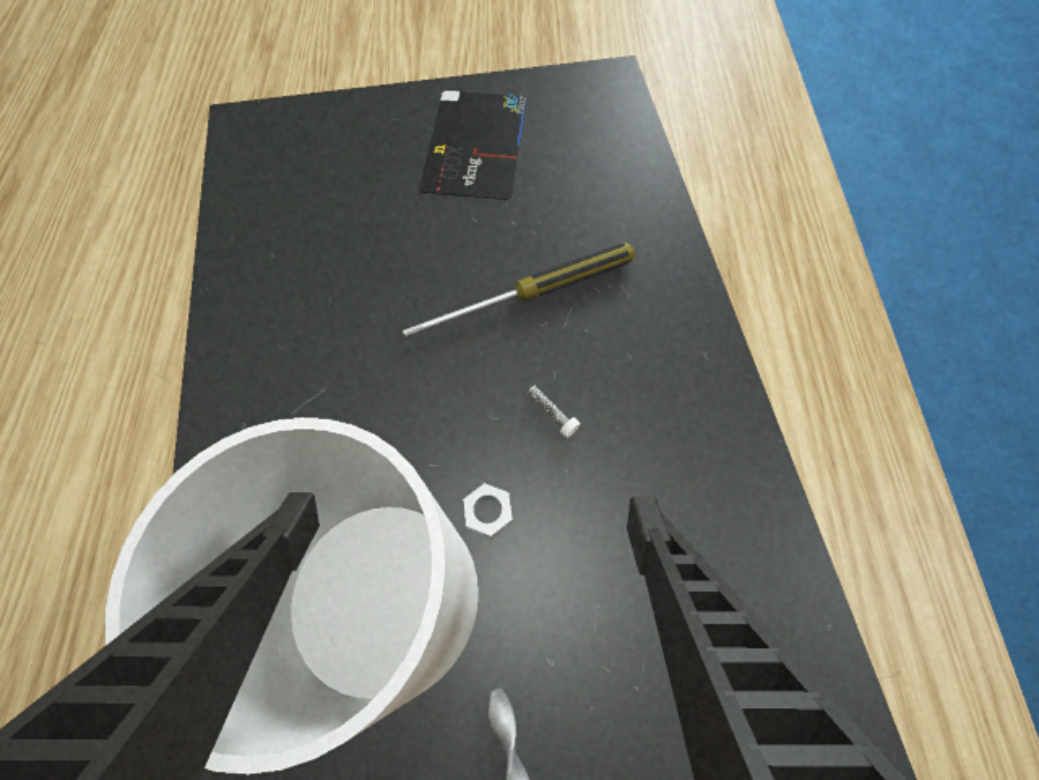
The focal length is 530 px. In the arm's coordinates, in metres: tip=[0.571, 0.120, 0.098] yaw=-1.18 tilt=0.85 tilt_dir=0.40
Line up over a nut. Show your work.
Nut: pixel (479, 498)
Where the gripper would land if lowered straight down: (493, 559)
Gap right in the image ≈ -0.006 m
Gap up in the image ≈ 0.024 m
Image right, in the arm's axes = (cos(yaw), sin(yaw)) = (cos(-1.18), sin(-1.18)) = (0.381, -0.925)
Image up, in the arm's axes = (-sin(yaw), cos(yaw)) = (0.925, 0.381)
Move = gap right × image right + gap up × image up = -0.006 × (0.381, -0.925) + 0.024 × (0.925, 0.381) = (0.020, 0.015) m
New position = tip + move = (0.571, 0.120) + (0.020, 0.015) = (0.591, 0.135) m
Length of the move = √(0.020² + 0.015²) = 0.025 m
Already lined up (within 0.02 m)? 0.025 ≥ 0.02, so no
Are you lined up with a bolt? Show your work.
Bolt: pixel (554, 411)
Where the gripper would land if lowered straight down: (493, 559)
Gap right in the image ≈ 0.027 m
Gap up in the image ≈ 0.065 m
Image right, in the arm's axes = (cos(yaw), sin(yaw)) = (cos(-1.18), sin(-1.18)) = (0.381, -0.925)
Image up, in the arm's axes = (-sin(yaw), cos(yaw)) = (0.925, 0.381)
Move = gap right × image right + gap up × image up = 0.027 × (0.381, -0.925) + 0.065 × (0.925, 0.381) = (0.070, 0.000) m
New position = tip + move = (0.571, 0.120) + (0.070, 0.000) = (0.641, 0.120) m
Length of the move = √(0.070² + 0.000²) = 0.070 m
Lined up (within 0.02 m)? 0.070 ≥ 0.02, so no
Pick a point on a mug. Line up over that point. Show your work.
Mug: pixel (331, 593)
Where the gripper would land if lowered straight down: (493, 559)
Gap right in the image ≈ -0.066 m
Gap up in the image ≈ -0.015 m
Image right, in the arm's axes = (cos(yaw), sin(yaw)) = (cos(-1.18), sin(-1.18)) = (0.381, -0.925)
Image up, in the arm's axes = (-sin(yaw), cos(yaw)) = (0.925, 0.381)
Move = gap right × image right + gap up × image up = -0.066 × (0.381, -0.925) + (-0.015) × (0.925, 0.381) = (-0.039, 0.055) m
New position = tip + move = (0.571, 0.120) + (-0.039, 0.055) = (0.532, 0.175) m
Length of the move = √((-0.039)² + 0.055²) = 0.067 m
Already lined up (within 0.02 m)? 0.067 ≥ 0.02, so no
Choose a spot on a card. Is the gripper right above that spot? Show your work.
Card: pixel (474, 145)
Where the gripper would land if lowered straight down: (493, 559)
Gap right in the image ≈ -0.018 m
Gap up in the image ≈ 0.241 m
Image right, in the arm's axes = (cos(yaw), sin(yaw)) = (cos(-1.18), sin(-1.18)) = (0.381, -0.925)
Image up, in the arm's axes = (-sin(yaw), cos(yaw)) = (0.925, 0.381)
Move = gap right × image right + gap up × image up = -0.018 × (0.381, -0.925) + 0.241 × (0.925, 0.381) = (0.216, 0.108) m
New position = tip + move = (0.571, 0.120) + (0.216, 0.108) = (0.787, 0.228) m
Length of the move = √(0.216² + 0.108²) = 0.241 m
Lined up (within 0.02 m)? 0.241 ≥ 0.02, so no
